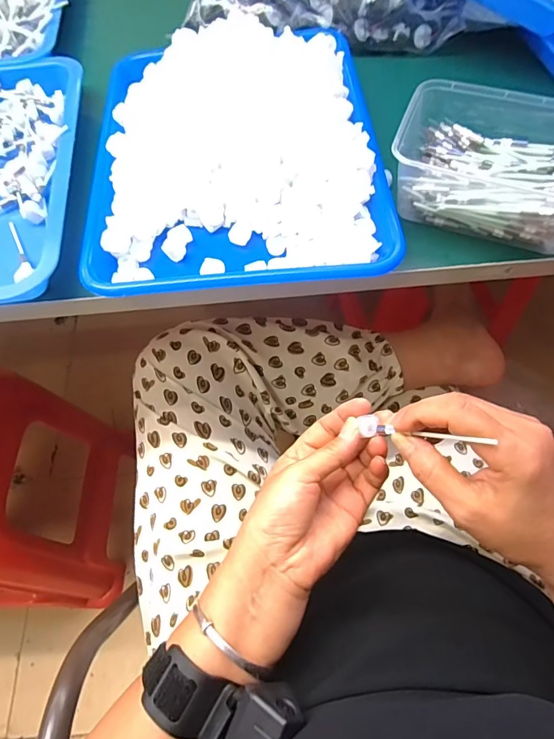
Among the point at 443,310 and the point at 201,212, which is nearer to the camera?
the point at 201,212

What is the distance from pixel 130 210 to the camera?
36.4 centimetres

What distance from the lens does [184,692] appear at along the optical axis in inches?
9.18

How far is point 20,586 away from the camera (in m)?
0.717

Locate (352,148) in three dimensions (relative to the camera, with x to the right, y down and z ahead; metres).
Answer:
(0.064, -0.186, 0.364)

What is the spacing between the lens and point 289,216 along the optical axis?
0.360 meters

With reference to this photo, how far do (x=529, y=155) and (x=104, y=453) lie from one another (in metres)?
0.866

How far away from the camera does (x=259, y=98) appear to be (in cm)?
42.0

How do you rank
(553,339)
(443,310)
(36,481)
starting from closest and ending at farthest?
(443,310) < (36,481) < (553,339)

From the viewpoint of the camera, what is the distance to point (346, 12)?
476mm

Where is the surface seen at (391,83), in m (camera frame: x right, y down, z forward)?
(0.139, -0.347, 0.528)

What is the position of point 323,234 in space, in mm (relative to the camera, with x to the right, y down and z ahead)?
(39, -111, 354)

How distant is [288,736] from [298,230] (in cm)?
33.9

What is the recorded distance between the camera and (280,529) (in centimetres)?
26.6

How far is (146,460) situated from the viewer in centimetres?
47.0

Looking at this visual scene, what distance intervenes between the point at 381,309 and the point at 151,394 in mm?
583

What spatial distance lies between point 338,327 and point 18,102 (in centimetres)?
42.9

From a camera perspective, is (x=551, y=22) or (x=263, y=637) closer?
(x=263, y=637)

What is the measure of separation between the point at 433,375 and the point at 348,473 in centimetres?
28.2

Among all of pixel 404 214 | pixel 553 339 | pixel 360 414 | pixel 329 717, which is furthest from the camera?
pixel 553 339

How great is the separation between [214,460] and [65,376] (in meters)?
0.907

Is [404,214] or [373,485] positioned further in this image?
[404,214]

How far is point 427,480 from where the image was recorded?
0.843ft
